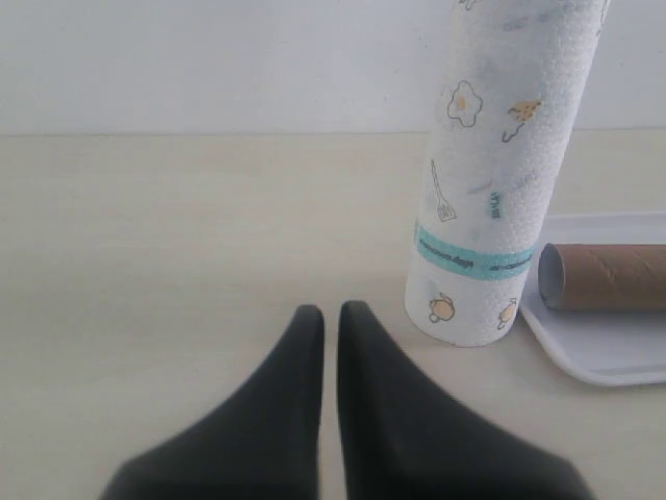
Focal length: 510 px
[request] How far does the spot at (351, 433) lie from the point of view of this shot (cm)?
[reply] It's about 9.5 cm away.
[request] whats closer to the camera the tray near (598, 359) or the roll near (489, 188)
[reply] The roll.
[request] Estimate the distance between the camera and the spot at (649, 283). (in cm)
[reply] 36.5 cm.
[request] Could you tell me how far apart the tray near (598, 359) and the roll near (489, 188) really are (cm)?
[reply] approx 15.3 cm
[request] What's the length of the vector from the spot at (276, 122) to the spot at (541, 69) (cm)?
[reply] About 44.6 cm apart.
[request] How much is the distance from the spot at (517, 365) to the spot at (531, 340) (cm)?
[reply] roughly 2.9 cm
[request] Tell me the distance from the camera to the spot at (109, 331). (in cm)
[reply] About 36.7 cm.
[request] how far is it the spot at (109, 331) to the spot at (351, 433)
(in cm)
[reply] roughly 31.8 cm
